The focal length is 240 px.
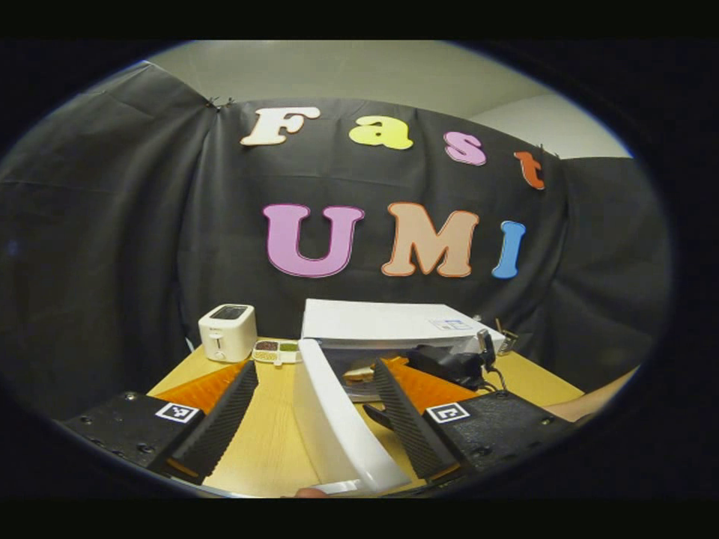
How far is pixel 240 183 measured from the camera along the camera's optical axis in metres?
0.614

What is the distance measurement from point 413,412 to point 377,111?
0.840 m

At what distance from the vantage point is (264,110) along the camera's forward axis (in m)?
0.549

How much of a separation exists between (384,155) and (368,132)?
0.097 metres

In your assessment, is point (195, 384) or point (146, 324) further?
point (146, 324)

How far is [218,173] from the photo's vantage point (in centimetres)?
58.9

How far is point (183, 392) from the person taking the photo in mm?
72

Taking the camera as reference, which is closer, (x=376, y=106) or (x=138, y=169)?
(x=138, y=169)

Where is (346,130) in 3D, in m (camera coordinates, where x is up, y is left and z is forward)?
(0.478, 0.019, 0.613)

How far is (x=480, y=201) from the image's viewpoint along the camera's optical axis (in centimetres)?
73.7

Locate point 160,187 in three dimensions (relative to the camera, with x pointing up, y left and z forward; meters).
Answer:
(0.302, 0.595, 0.505)

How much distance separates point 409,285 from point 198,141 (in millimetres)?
895

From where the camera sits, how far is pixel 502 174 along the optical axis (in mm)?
728

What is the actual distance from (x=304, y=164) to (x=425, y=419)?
0.707m

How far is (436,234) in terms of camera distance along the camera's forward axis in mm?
734

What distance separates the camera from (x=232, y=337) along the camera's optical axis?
509mm

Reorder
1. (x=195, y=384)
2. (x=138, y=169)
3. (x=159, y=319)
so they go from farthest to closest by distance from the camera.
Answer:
1. (x=159, y=319)
2. (x=138, y=169)
3. (x=195, y=384)
